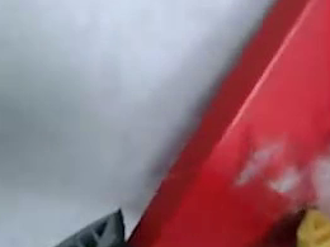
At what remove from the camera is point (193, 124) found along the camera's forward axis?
0.405 feet

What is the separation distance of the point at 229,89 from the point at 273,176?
0.020m

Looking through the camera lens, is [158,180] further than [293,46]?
Yes

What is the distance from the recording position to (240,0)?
0.109m

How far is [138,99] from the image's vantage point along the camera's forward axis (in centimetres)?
12.0

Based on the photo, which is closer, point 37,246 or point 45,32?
point 45,32

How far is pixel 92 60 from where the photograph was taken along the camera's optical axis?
115 millimetres

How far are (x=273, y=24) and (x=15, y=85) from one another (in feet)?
0.175

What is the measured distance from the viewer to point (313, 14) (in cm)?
10.2

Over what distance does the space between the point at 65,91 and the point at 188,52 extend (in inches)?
1.06

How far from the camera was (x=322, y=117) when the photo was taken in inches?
4.44

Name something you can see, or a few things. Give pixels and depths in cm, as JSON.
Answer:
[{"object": "red triangle", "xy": [250, 182], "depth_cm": 11.5}]

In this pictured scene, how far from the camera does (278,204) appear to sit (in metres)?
0.120

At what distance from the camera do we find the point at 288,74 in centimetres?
10.5

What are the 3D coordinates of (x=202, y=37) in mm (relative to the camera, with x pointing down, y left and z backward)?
(-17, -7, -113)

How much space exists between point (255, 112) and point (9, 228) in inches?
2.71

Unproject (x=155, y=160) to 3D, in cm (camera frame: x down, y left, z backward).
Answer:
(0.8, 0.2, -12.8)
